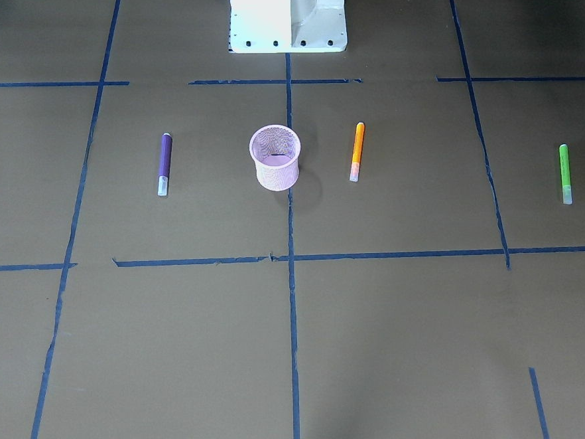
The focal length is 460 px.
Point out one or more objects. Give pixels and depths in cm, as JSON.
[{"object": "orange highlighter pen", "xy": [359, 131], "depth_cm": 94.8}, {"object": "pink mesh pen holder", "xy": [274, 149], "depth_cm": 91.1}]
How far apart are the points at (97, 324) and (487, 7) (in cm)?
109.7
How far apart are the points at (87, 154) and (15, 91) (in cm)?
22.9
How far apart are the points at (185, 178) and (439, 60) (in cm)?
61.9
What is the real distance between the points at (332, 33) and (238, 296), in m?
0.62
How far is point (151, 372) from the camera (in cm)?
74.9
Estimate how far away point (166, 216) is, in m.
0.85
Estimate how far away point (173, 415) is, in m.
0.72
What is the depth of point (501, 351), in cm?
78.3
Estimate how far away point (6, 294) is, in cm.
78.6
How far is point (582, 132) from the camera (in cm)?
97.8
